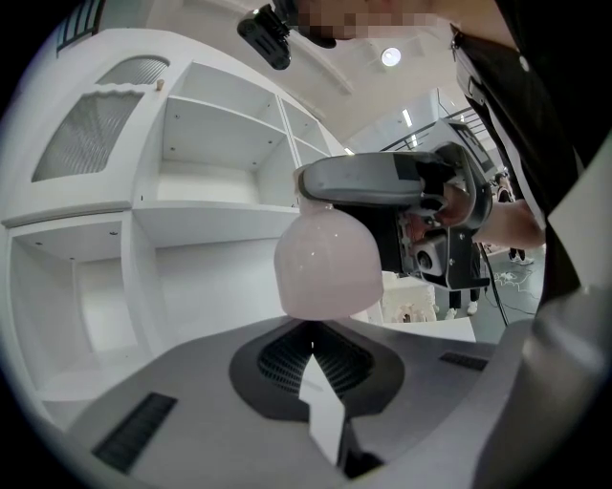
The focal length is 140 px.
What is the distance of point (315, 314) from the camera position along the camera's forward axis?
92 mm

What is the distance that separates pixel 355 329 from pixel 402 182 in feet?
0.309

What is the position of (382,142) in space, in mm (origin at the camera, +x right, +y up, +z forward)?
(2613, 3557, 4165)

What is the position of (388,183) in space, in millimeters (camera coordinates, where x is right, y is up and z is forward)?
(48, 36, 77)

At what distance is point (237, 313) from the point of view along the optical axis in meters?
0.427

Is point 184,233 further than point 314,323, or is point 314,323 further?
point 184,233

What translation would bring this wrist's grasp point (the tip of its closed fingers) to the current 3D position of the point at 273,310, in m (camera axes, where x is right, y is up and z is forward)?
(-0.141, -0.206, 0.409)

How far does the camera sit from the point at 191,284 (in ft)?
1.171

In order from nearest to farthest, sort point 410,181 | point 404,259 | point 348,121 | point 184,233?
point 410,181 → point 404,259 → point 184,233 → point 348,121

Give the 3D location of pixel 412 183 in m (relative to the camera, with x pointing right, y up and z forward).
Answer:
(0.062, 0.036, 0.072)

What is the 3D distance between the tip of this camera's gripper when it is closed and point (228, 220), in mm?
283

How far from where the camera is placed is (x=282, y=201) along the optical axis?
0.489 m

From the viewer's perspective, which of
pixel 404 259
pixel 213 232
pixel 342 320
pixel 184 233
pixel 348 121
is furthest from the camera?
pixel 348 121

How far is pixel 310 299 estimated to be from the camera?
9.3cm

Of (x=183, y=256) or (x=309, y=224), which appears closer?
(x=309, y=224)

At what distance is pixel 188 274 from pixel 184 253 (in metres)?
0.066

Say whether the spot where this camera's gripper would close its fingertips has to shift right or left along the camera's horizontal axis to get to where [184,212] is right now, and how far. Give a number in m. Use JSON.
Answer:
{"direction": "left", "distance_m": 0.224}

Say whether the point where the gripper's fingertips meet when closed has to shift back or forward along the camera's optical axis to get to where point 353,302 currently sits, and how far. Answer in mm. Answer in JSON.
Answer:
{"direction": "back", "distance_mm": 18}

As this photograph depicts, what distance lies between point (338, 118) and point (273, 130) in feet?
17.036

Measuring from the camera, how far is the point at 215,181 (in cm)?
46.8

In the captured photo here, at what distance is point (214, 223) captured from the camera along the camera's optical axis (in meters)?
0.292

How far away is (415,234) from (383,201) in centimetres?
6.0

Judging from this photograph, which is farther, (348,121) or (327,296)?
(348,121)

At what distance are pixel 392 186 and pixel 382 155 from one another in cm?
2.1

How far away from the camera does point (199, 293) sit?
14.38 inches

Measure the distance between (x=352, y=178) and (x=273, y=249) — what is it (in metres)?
0.543

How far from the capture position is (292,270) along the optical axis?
9.8 cm
